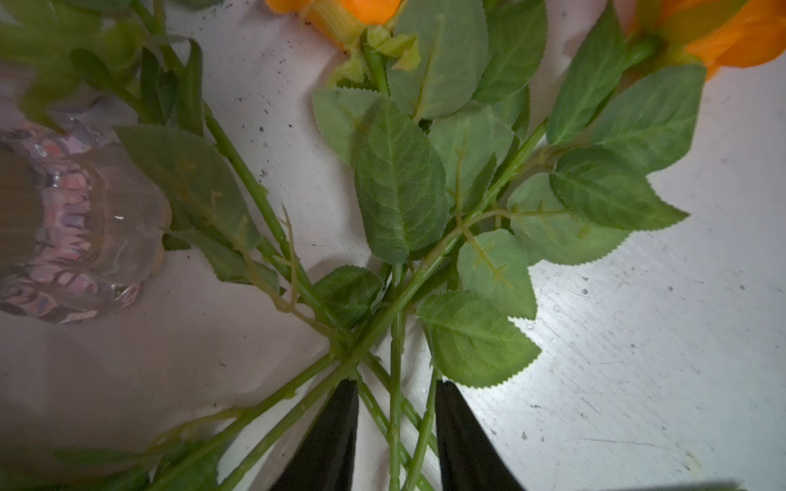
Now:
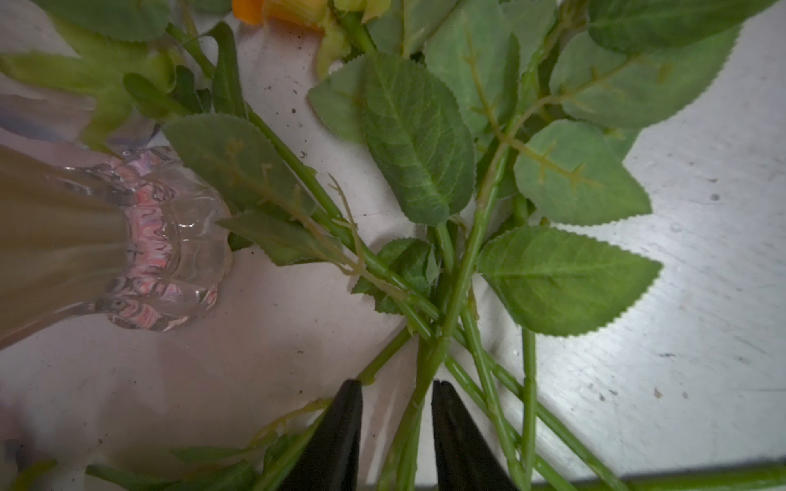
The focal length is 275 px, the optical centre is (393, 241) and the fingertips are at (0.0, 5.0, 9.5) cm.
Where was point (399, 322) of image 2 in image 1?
[324, 348]
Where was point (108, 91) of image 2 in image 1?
[52, 62]
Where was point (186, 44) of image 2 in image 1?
[150, 27]
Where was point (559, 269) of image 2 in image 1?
[477, 333]
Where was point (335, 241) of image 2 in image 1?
[273, 275]
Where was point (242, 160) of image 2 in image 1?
[192, 181]
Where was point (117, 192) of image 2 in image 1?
[36, 173]
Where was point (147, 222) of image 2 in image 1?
[68, 210]
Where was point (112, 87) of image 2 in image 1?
[57, 58]
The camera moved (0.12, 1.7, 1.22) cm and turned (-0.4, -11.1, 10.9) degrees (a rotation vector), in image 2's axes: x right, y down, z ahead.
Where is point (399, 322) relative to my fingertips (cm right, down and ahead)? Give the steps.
Same point in image 1: (324, 348)
Lens distortion: small, but non-square pixels can throw off triangulation
Depth by eye ~ 12.8 cm
Right of the camera ~ 0.3 cm
Down from the camera ~ 3.5 cm
From the fingertips = (right, down, depth) - fingertips = (0.3, 3.5, 12.8) - (0.0, 5.0, 9.5) = (0.3, -1.5, 3.3) cm
Between the fingers? no
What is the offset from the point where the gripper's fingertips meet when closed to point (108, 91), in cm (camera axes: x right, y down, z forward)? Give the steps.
Same point in image 1: (52, 62)
Lens distortion: small
With the camera's turn undone = (52, 62) rotated by (0.4, 11.1, -10.9) degrees = (140, 144)
Parallax in y = 144 - 91 = 53 px
Pixels from centre = 144 - 241 = -97 px
Depth = (focal length * move down - pixels from centre * move ahead) / parallax = (275 * 1.7 - (-97) * 1.22) / 53 = (467.5 - (-118.34)) / 53 = 585.84 / 53 = 11.1 cm
Right of the camera ~ -11.6 cm
Down from the camera ~ -5.7 cm
From the fingertips = (right, down, depth) - fingertips = (-11.6, -5.7, 11.1) - (0.0, 5.0, 9.5) = (-11.6, -10.7, 1.6) cm
Between the fingers? no
